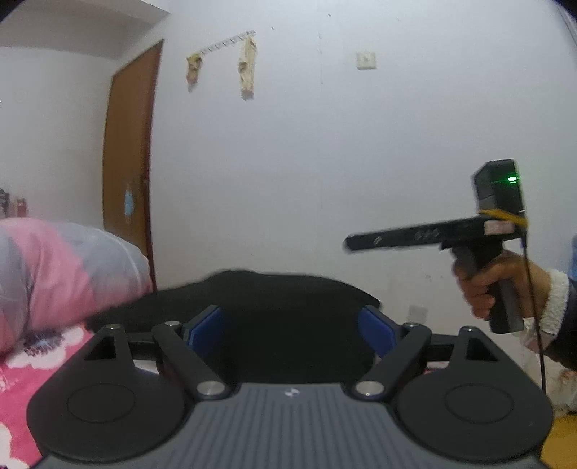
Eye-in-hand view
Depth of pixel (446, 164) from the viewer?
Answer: 88 centimeters
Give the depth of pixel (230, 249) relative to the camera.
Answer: 139 centimeters
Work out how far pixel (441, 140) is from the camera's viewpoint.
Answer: 87 centimeters
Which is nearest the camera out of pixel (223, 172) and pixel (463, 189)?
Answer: Pixel (463, 189)
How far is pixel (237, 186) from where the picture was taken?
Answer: 130 centimeters
